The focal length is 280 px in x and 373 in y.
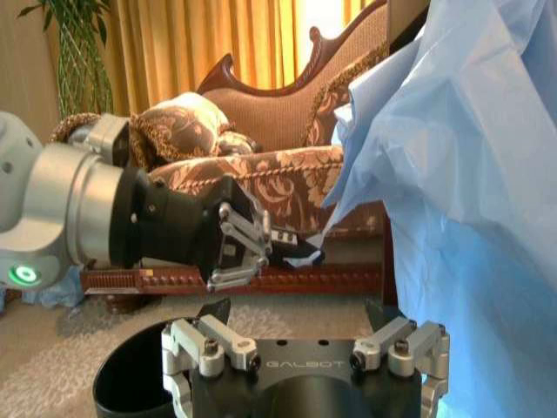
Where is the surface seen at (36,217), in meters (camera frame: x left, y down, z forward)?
(0.175, 0.001, 0.200)

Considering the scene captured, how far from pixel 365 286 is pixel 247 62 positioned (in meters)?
2.011

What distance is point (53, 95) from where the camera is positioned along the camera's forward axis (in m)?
2.479

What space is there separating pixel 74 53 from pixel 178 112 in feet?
4.111

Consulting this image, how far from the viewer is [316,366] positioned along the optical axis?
0.126m

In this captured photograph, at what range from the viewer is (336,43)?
182.4 centimetres

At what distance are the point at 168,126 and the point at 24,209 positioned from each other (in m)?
1.015

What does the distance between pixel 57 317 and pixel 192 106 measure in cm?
90.6

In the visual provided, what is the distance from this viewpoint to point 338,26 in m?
2.272

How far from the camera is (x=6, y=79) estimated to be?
2075mm

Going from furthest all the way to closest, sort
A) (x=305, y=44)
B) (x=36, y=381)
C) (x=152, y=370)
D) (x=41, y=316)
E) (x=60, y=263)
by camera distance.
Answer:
(x=305, y=44)
(x=41, y=316)
(x=36, y=381)
(x=152, y=370)
(x=60, y=263)

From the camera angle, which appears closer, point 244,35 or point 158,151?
point 158,151

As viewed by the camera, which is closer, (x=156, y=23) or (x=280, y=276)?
(x=280, y=276)

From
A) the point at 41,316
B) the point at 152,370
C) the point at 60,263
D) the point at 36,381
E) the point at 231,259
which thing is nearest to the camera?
the point at 60,263

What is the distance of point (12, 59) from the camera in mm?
2110

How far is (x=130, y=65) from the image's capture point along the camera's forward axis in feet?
8.580

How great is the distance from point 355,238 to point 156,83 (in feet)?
7.837

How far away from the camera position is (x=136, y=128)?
112.8 centimetres

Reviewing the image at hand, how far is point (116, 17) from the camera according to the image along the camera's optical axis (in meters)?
2.472

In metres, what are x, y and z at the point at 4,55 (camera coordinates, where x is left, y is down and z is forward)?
(2.021, -0.870, 2.052)

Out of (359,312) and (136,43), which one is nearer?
(359,312)

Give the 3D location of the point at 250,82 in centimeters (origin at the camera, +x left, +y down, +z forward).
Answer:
(28.3, -88.3, 251.3)

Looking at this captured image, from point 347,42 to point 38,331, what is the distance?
1.944 metres
